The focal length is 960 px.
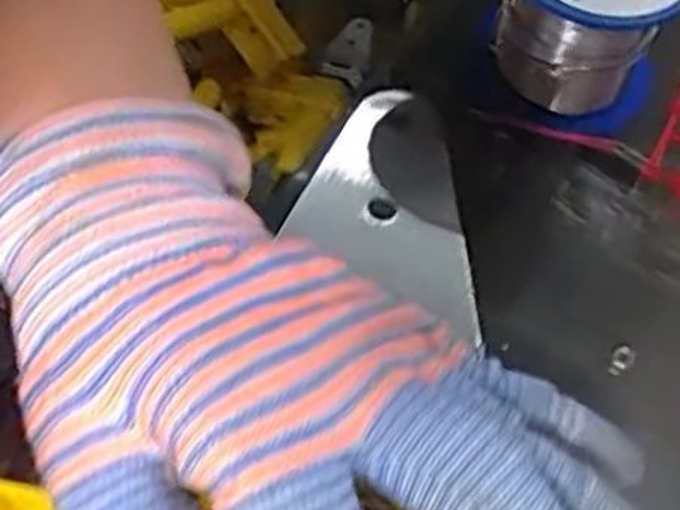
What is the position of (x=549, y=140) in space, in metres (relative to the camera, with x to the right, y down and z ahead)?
(0.072, -0.039, 0.322)

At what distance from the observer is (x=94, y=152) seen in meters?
0.223

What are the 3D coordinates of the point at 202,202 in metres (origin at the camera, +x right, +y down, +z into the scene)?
(-0.031, -0.012, 0.224)

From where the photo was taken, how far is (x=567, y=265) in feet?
0.972

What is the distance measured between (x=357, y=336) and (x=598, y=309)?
0.120 m

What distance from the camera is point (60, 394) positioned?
0.200 metres

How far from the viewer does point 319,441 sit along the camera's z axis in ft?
0.601

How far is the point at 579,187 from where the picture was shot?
313 mm

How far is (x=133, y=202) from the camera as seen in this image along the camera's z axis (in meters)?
0.223

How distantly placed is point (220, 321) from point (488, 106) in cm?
16.7

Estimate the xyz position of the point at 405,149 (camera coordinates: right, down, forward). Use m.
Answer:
(0.022, -0.034, 0.307)

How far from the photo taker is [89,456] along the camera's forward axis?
0.655ft

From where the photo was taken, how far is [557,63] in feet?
1.000

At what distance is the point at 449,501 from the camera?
0.187m
